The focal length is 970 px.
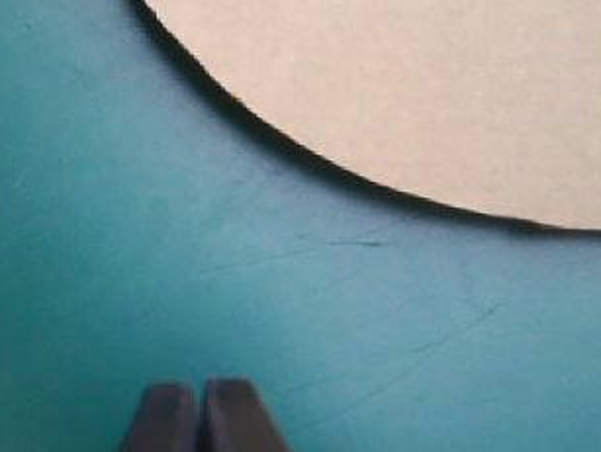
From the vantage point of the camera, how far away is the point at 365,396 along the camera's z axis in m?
0.188

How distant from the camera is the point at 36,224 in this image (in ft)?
0.605

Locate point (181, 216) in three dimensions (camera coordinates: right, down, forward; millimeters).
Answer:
(-23, -2, 188)

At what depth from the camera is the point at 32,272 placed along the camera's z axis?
183 millimetres

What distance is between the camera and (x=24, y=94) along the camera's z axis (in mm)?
187

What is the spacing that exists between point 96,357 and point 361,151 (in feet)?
0.214

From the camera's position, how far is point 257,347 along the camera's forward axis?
187 millimetres

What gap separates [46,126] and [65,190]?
0.045 ft

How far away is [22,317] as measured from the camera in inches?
7.16

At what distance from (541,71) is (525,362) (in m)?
0.058

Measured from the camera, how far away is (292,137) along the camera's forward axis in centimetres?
18.9

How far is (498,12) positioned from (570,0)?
1.5 centimetres

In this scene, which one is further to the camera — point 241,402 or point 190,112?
point 190,112

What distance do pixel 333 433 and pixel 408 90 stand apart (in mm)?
69

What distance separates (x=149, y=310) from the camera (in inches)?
7.29

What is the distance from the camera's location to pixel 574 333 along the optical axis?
0.195 m

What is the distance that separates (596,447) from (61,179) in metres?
0.114

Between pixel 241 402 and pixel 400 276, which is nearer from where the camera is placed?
pixel 241 402

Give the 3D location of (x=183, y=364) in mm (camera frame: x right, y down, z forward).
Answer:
(-22, 27, 185)

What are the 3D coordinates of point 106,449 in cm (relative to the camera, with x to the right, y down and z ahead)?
(-3.6, 4.2, 18.1)
